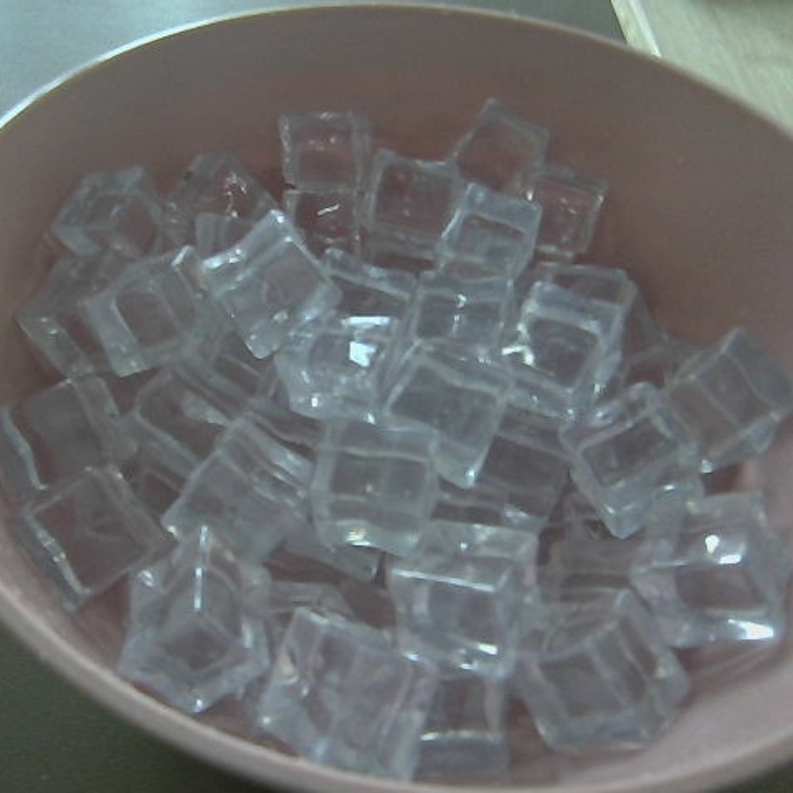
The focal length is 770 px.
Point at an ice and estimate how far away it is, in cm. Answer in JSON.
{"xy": [349, 701], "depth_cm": 14.0}
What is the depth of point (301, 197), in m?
0.227
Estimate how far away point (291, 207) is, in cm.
22.6
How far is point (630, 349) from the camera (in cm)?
19.8
